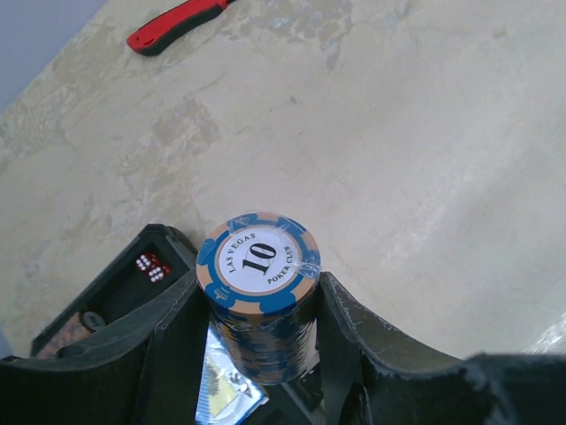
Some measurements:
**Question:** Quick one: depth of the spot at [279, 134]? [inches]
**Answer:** Roughly 17.5 inches.

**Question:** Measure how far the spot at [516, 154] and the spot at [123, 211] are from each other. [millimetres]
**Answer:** Roughly 448 millimetres.

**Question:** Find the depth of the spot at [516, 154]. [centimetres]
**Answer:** Roughly 37.4 centimetres.

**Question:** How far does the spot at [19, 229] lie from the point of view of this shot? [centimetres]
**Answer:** Roughly 51.8 centimetres.

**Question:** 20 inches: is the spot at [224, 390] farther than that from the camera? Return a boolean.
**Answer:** False

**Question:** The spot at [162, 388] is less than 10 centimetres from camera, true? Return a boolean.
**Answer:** True

